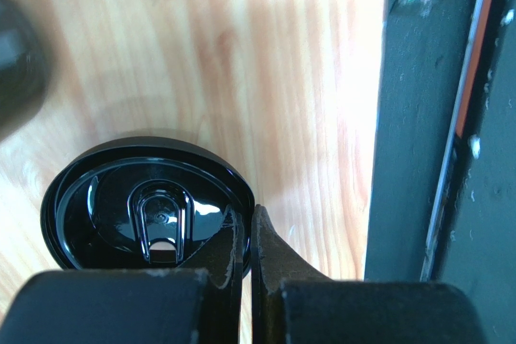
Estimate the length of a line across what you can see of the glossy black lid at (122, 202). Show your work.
Physical size ≈ 8.8 cm
Edge pixels: (42, 202), (253, 202)
Size in pixels = 253 − 42 = 211 px
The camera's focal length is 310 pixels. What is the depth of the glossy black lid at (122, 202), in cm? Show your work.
Distance = focal length × physical size ÷ size in pixels = 310 × 8.8 ÷ 211 = 12.9 cm
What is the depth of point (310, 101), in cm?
12.6
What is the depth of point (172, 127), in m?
0.14
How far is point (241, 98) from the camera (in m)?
0.13
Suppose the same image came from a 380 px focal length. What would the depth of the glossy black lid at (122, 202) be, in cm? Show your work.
Distance = focal length × physical size ÷ size in pixels = 380 × 8.8 ÷ 211 = 15.8 cm
